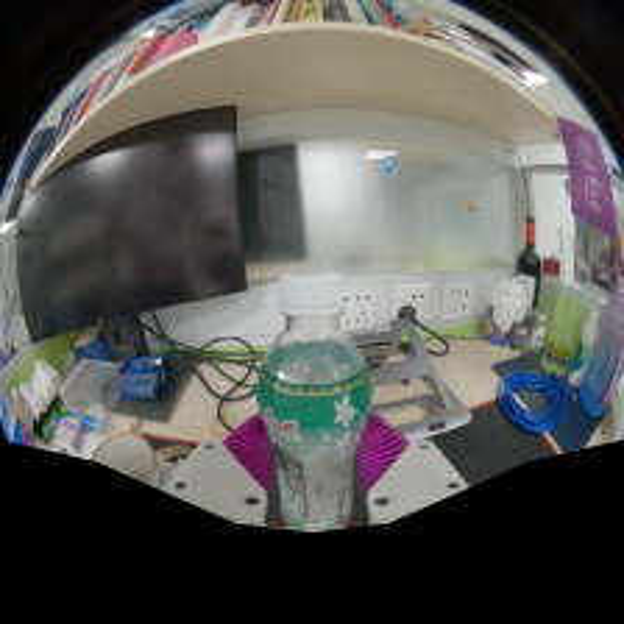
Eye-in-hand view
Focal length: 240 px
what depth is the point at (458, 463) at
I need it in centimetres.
19.6 centimetres

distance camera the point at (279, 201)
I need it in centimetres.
39.2 centimetres

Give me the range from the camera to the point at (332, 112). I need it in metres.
0.322 metres

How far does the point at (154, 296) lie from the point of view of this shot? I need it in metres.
0.325 metres

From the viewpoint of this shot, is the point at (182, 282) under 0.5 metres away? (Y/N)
Y

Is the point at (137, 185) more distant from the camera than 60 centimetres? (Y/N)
N

